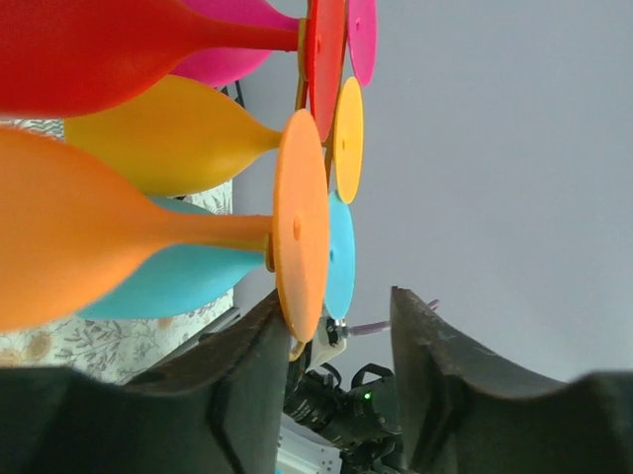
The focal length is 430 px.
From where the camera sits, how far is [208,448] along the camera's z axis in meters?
0.06

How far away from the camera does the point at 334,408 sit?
0.46 m

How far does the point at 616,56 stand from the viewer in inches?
25.95

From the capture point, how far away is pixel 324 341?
17.06 inches

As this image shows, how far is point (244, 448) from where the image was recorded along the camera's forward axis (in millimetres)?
79

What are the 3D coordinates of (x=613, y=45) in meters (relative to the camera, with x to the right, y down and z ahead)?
(0.489, -0.315, 0.658)

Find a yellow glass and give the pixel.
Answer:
[166,138]

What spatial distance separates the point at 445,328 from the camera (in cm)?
9.9

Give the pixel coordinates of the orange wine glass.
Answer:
[48, 232]

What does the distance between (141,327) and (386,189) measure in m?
0.47

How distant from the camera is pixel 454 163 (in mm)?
760

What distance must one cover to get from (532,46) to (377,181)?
0.35m

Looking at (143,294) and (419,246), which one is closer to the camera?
(143,294)

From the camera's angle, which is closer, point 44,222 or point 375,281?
point 44,222

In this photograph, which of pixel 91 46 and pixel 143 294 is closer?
pixel 91 46

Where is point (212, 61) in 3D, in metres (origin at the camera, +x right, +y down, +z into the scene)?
(-0.071, -0.121, 0.301)

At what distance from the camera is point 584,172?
704mm

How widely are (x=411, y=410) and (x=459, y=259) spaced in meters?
0.73

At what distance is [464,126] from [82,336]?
664mm
